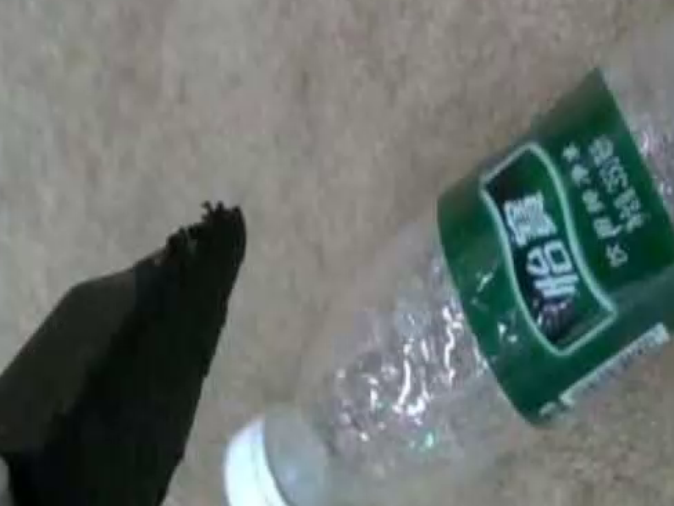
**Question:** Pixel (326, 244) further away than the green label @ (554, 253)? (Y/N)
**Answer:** Y

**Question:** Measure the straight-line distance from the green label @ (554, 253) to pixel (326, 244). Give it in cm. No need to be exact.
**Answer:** 11 cm

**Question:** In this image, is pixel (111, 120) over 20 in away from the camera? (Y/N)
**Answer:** N

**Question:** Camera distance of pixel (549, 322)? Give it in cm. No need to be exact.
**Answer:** 17 cm

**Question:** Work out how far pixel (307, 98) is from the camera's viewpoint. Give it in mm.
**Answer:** 254 mm

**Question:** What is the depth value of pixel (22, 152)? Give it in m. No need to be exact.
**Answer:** 0.28 m

